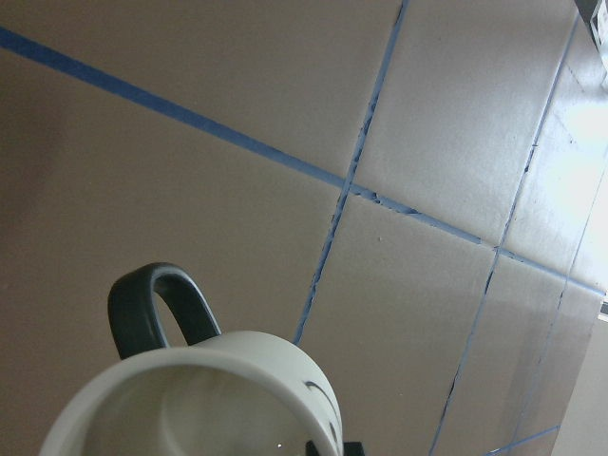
Camera-to-point at (187, 173) range?
[A] 21.6 cm [B] 14.3 cm [C] 32.6 cm

C

How far is the point at (328, 16) to the point at (7, 319)?
[A] 32.9 cm [B] 50.7 cm

A

What's the straight distance from the point at (9, 77) over to the point at (234, 46)?
[A] 7.0 cm [B] 14.8 cm

B

How far is the point at (328, 16) from where the picture was taken?
[A] 37.5 cm [B] 10.0 cm [C] 19.4 cm [D] 5.2 cm

A

Please give distance of the point at (187, 173) from the point at (235, 354).
[A] 10.5 cm [B] 106.8 cm [C] 22.7 cm [D] 49.3 cm

C

Camera-to-point at (235, 354) range?
[A] 6.1 cm [B] 12.3 cm

B

Is the point at (234, 46) or the point at (9, 77) the nearer one?
[A] the point at (234, 46) [B] the point at (9, 77)

B

camera to the point at (88, 422) distance pls
[A] 3.4 cm [B] 6.5 cm [C] 1.7 cm [D] 12.4 cm

D

